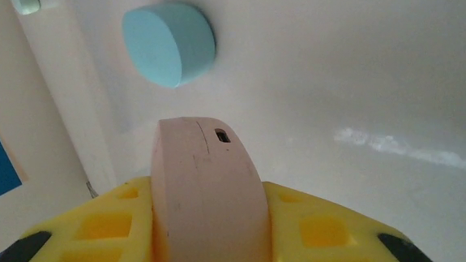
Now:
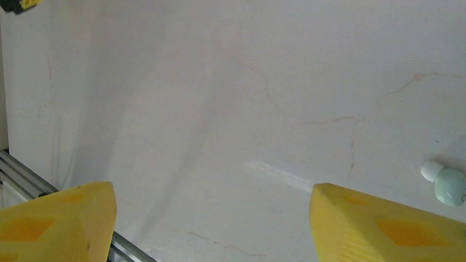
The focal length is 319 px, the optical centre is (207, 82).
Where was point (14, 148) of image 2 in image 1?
[93, 184]
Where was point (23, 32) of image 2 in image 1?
[59, 95]
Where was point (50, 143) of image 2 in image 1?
[107, 188]
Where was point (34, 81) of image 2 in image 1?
[80, 136]
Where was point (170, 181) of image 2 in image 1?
hidden
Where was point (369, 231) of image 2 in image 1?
on the gripper
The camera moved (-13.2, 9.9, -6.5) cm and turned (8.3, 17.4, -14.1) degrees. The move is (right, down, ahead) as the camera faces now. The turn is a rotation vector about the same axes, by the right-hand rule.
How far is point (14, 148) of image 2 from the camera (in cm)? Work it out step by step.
In image 1: (93, 184)
Lens distortion: small
With the camera's turn undone = (93, 184) rotated by (-8.3, -17.4, 14.1) degrees = (-81, 211)
Parallax in x = -81 - 14 = -95 px
Pixels from centre = -81 - 207 = -288 px
Depth = (focal length * move right - pixels from centre * move ahead) / parallax = (319 * (-13.2) - (-288) * (-6.5)) / (-95) = (-4210.8 - 1872) / (-95) = -6082.8 / (-95) = 64.0 cm
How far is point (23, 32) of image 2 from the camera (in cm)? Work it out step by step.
In image 1: (59, 95)
Lens distortion: small
With the camera's turn undone = (59, 95) rotated by (-8.3, -17.4, 14.1) degrees = (-89, 91)
Parallax in x = -89 - 23 = -112 px
Pixels from centre = -89 - 207 = -296 px
Depth = (focal length * move right - pixels from centre * move ahead) / parallax = (319 * (-13.2) - (-296) * (-6.5)) / (-112) = (-4210.8 - 1924) / (-112) = -6134.8 / (-112) = 54.8 cm
